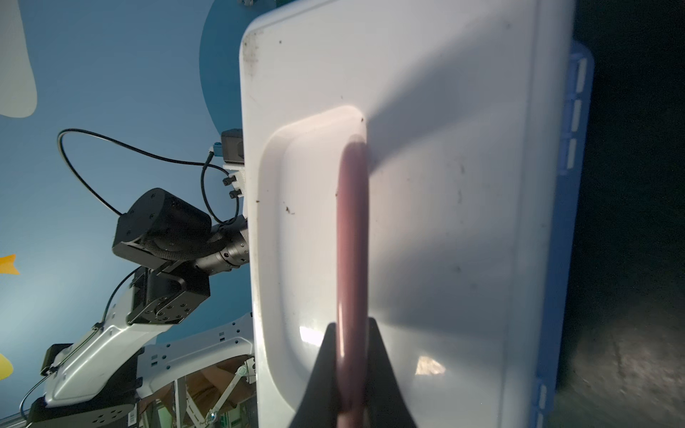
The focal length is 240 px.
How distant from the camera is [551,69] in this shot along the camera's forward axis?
0.209 ft

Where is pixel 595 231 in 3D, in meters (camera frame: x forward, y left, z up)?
(0.155, -0.164, -0.017)

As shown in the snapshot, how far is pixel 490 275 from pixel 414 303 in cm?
2.9

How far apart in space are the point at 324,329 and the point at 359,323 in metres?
0.071

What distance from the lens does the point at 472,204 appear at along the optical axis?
78 mm

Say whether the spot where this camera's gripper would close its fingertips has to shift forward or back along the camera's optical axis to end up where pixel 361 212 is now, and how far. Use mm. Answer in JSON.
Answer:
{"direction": "back", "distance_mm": 32}

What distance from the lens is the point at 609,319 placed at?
0.153 meters

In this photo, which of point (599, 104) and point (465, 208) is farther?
point (599, 104)

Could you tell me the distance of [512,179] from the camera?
72mm

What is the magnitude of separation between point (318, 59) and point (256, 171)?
2.40 inches

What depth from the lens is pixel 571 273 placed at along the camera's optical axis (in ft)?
0.549

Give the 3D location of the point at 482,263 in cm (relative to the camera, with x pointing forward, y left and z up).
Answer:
(8.0, -4.7, -1.9)

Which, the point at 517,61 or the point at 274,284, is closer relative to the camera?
the point at 517,61

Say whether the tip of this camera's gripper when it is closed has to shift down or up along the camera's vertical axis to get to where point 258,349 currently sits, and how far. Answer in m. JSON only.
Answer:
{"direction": "down", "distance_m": 0.031}

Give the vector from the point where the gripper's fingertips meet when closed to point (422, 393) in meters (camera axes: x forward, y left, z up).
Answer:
(0.002, -0.033, -0.021)

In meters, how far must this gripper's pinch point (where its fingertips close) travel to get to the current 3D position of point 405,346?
0.027

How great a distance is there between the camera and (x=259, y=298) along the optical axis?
138 millimetres

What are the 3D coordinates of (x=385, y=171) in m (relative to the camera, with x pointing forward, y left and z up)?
(0.090, -0.016, 0.011)

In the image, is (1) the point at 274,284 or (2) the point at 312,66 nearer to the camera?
(2) the point at 312,66

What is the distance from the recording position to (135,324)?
27.9cm

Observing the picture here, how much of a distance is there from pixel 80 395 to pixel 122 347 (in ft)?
0.323

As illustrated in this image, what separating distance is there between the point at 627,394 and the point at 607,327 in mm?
38

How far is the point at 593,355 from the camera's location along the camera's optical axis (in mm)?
162

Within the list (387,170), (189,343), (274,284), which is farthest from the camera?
(189,343)

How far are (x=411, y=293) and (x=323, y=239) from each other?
1.73 inches

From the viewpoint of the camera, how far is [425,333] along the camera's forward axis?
9.3cm

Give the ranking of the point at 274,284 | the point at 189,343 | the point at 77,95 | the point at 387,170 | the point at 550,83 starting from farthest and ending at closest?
1. the point at 77,95
2. the point at 189,343
3. the point at 274,284
4. the point at 387,170
5. the point at 550,83
